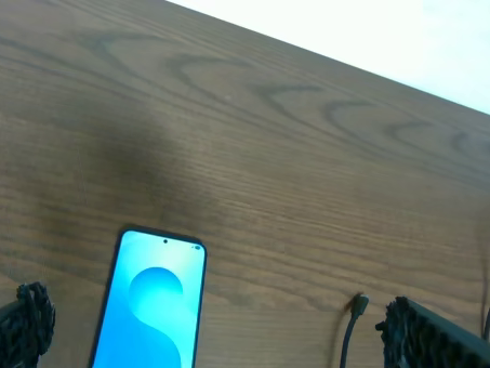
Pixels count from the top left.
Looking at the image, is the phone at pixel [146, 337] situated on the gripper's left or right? left
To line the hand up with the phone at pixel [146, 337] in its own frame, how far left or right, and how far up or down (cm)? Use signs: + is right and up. -5.3, -13.8
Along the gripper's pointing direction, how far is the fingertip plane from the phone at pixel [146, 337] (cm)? 11.7
